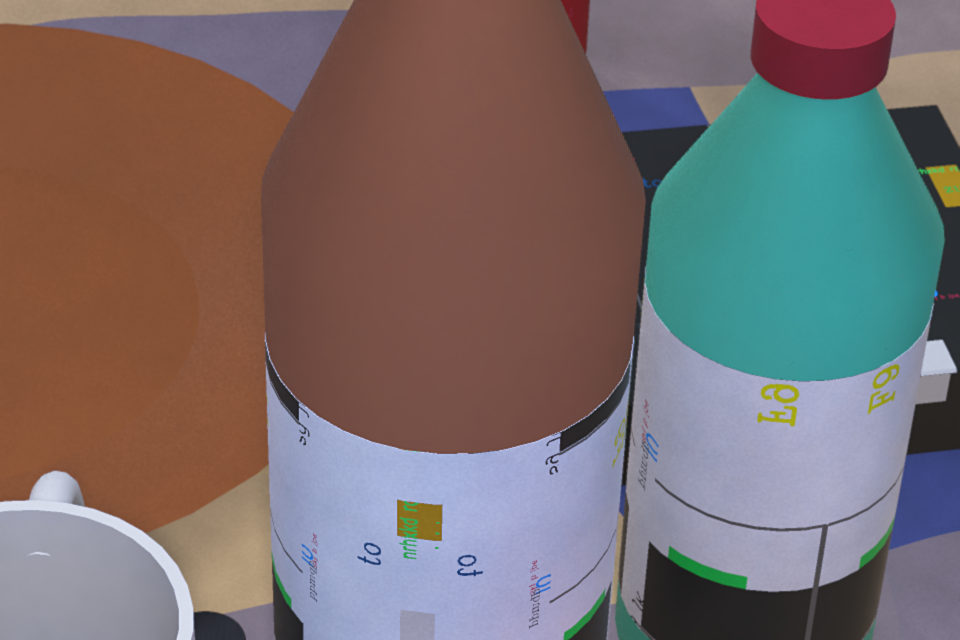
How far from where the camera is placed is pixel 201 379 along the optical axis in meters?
0.748

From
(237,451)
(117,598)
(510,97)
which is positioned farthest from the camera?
(237,451)

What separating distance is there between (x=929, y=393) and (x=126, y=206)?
0.253m

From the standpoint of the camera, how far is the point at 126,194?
0.816m

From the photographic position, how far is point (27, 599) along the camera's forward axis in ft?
1.989

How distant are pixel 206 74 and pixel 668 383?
0.902 ft

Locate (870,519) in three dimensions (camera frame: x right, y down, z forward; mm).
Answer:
(93, 48, 633)

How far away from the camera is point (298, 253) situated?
505mm

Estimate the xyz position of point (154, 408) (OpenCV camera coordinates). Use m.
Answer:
(-0.091, 0.025, 0.742)

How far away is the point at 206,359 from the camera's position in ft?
2.480

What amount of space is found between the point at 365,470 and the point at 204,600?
0.586 feet

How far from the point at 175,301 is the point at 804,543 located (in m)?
0.232

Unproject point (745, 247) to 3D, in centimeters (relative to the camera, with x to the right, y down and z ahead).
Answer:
(5.8, -1.6, 58.1)

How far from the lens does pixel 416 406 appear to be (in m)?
0.511

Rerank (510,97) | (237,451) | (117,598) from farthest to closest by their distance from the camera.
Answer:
1. (237,451)
2. (117,598)
3. (510,97)

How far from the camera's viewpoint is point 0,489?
713 millimetres

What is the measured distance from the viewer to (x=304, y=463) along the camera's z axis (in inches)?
21.21

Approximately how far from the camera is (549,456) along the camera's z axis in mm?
527

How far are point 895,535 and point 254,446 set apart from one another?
0.175 m

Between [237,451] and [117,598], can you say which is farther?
[237,451]

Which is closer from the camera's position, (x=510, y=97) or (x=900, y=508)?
(x=510, y=97)

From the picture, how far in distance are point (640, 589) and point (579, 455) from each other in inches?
5.32
